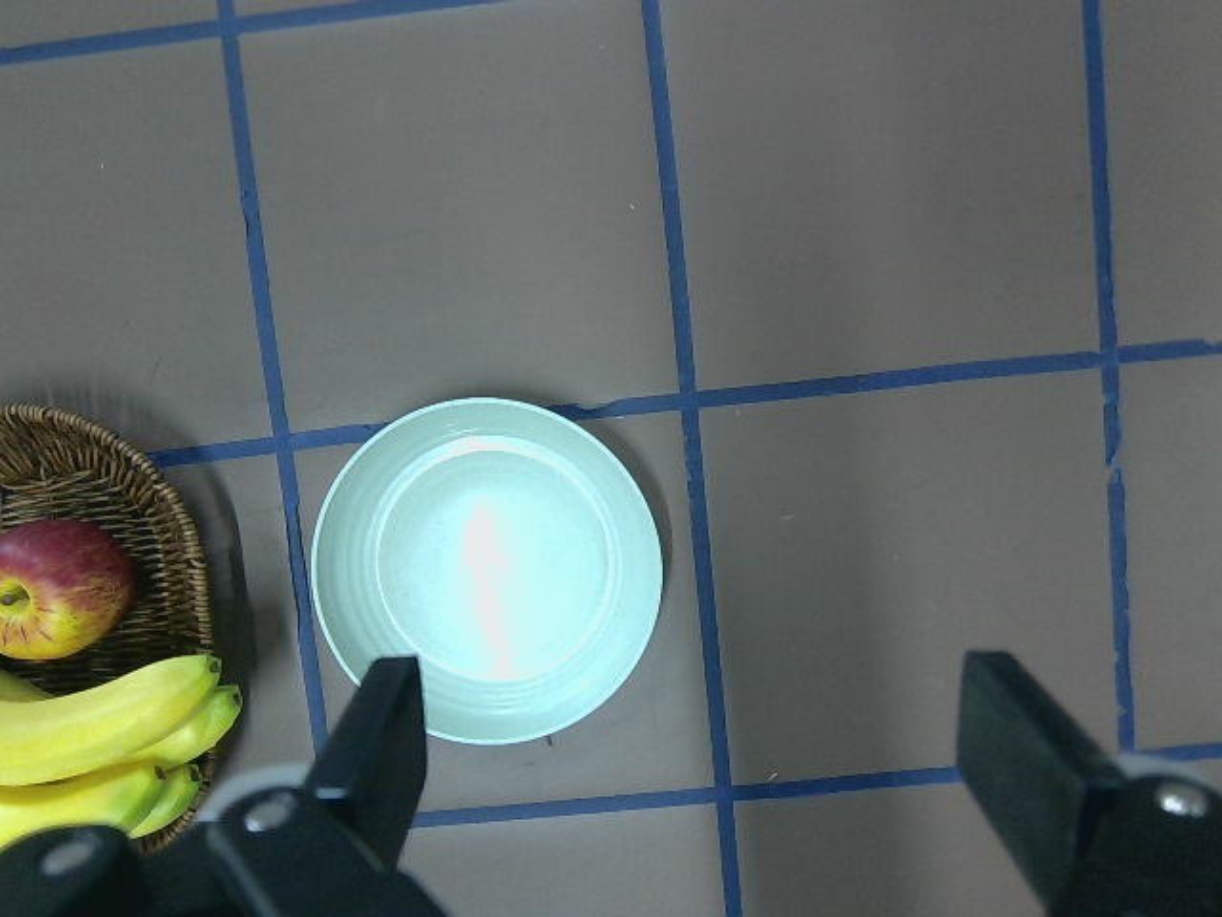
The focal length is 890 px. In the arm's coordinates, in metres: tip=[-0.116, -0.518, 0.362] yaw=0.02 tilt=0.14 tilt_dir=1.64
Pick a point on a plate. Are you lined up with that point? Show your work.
Plate: pixel (485, 535)
Where the gripper would land: (665, 479)
Offset right in the picture ≈ -0.105 m
Offset up in the picture ≈ -0.032 m
Picture right, in the arm's axes = (cos(yaw), sin(yaw)) = (cos(0.02), sin(0.02)) = (1.000, 0.020)
Picture up, in the arm's axes = (-sin(yaw), cos(yaw)) = (-0.020, 1.000)
Move = offset right * picture right + offset up * picture up = -0.105 * (1.000, 0.020) + (-0.032) * (-0.020, 1.000) = (-0.104, -0.034) m
Goal = tip + move = (-0.116, -0.518) + (-0.104, -0.034) = (-0.220, -0.552) m
Distance to move = sqrt((-0.104)^2 + (-0.034)^2) = 0.109 m
Lined up (within 0.02 m)? 0.109 >= 0.02, so no
